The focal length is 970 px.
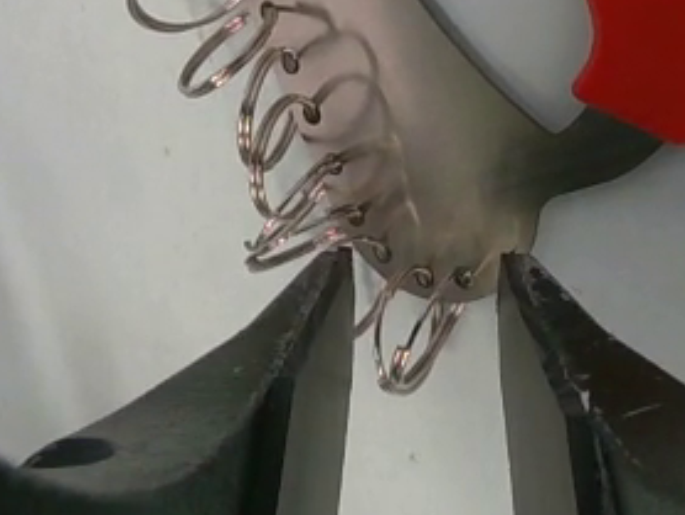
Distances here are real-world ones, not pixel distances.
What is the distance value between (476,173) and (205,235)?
2.89 inches

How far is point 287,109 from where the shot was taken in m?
0.186

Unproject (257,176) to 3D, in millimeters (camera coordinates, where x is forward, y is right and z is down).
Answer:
(197, -17, -17)

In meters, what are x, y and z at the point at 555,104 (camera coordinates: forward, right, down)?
(0.149, 0.034, -0.024)

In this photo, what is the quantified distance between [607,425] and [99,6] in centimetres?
16.0

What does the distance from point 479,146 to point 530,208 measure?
0.044 ft

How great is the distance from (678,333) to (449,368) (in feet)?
0.156

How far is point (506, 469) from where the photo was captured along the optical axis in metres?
0.184

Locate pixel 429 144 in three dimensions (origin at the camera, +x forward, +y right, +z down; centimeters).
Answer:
(16.7, 1.5, -2.0)

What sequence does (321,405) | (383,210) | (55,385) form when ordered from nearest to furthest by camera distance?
(321,405), (383,210), (55,385)

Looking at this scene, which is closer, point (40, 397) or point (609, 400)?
point (609, 400)

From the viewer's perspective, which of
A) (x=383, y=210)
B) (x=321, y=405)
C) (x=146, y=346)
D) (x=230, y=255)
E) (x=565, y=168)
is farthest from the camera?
(x=146, y=346)

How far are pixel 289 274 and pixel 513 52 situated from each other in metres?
0.073

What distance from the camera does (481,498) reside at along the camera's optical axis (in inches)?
7.52

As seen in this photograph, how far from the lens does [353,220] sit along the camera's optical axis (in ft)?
0.594

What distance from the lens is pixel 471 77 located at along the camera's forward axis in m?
0.156

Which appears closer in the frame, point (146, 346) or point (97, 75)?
point (97, 75)

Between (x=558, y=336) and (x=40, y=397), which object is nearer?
(x=558, y=336)

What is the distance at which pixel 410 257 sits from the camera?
176 millimetres

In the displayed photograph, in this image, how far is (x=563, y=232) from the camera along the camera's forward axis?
15.8cm

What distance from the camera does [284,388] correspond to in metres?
0.096

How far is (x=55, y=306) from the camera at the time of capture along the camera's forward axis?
260 millimetres

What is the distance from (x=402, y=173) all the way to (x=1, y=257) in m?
0.140
